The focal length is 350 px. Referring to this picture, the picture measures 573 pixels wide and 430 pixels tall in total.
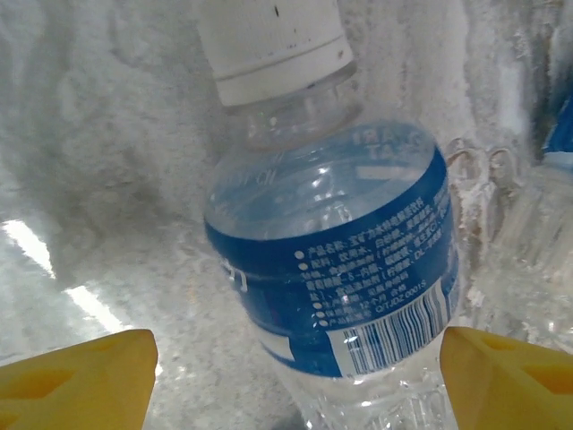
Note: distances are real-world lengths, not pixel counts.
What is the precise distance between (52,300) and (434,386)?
0.210 m

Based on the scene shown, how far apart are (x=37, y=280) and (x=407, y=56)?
0.145m

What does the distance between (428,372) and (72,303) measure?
0.189 meters

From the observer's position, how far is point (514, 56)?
14.8cm

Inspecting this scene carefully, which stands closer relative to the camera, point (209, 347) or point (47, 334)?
point (47, 334)

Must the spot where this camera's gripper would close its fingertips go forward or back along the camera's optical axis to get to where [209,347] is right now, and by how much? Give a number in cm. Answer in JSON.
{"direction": "forward", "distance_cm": 4.5}

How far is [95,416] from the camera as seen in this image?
68 mm

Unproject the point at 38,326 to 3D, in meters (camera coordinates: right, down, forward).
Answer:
(-0.080, 0.035, 0.110)

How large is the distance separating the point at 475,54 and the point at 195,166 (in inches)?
4.67

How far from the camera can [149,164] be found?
4.21 inches

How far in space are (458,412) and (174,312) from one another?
0.309ft

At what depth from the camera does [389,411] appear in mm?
206

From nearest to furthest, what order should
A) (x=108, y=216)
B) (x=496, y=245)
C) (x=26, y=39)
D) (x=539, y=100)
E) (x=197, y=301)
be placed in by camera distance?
(x=26, y=39) → (x=108, y=216) → (x=197, y=301) → (x=539, y=100) → (x=496, y=245)

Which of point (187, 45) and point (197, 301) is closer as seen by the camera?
point (187, 45)

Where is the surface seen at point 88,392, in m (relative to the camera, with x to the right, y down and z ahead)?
(-0.038, 0.034, 0.066)

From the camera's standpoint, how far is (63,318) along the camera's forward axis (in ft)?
0.369

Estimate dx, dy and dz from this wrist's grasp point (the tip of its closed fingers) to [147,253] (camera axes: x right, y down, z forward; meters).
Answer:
(-0.049, -0.022, 0.023)

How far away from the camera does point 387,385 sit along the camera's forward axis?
0.195 metres

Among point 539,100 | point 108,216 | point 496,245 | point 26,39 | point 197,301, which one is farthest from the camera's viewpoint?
point 496,245

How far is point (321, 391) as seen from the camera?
172mm

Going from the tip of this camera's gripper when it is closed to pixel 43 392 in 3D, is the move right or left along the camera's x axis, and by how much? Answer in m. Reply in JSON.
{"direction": "left", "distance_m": 0.052}

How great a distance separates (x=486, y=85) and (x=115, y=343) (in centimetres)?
16.4

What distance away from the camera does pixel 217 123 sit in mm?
110

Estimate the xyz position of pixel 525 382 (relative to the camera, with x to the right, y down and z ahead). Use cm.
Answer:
(4.1, 3.0, 6.1)

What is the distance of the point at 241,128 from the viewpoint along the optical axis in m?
0.114

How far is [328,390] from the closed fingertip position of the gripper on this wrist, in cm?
9.8

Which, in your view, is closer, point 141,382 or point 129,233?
point 141,382
